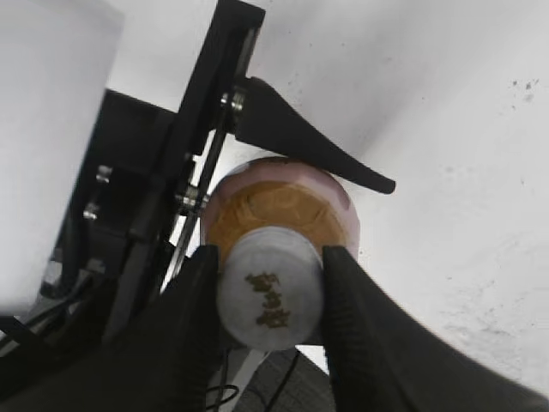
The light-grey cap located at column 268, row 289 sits 17 mm from the gripper's fingertips.
